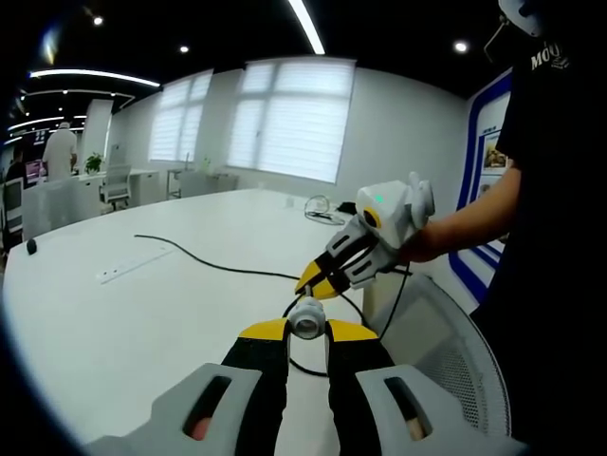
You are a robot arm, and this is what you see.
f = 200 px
**I'd like to know which is nearer the camera: the spot at pixel x=260, y=337 or the spot at pixel x=261, y=237.**
the spot at pixel x=260, y=337

**Let me know the depth of the spot at pixel x=357, y=312. I need it in millimetres.**
441 millimeters

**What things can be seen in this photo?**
white table, black cable, two grippers, chairs, windows with blinds, ceiling lights, people

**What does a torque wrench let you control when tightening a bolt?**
how much turning force is applied

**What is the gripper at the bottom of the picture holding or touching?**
a small, pale, round fitting

**Please report the distance between the lens and the spot at x=307, y=316. I need it in millimetres.**
115 millimeters

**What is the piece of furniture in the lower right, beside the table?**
It is a chair with a grey mesh back.

